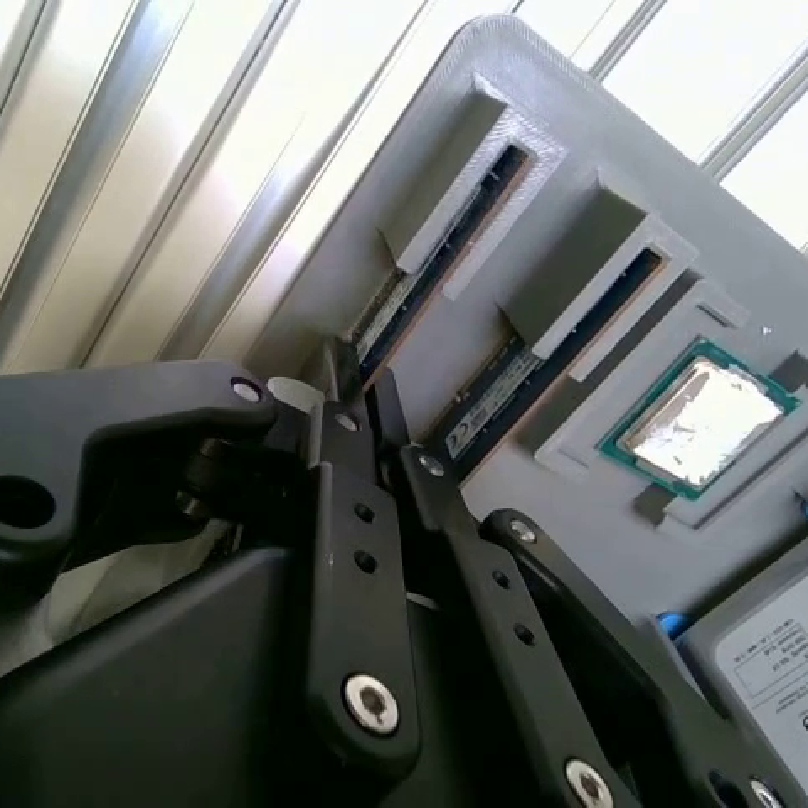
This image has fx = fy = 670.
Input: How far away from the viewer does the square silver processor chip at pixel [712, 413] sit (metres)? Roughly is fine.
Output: 0.17 m
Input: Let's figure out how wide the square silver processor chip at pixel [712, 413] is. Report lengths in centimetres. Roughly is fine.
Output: 3 cm
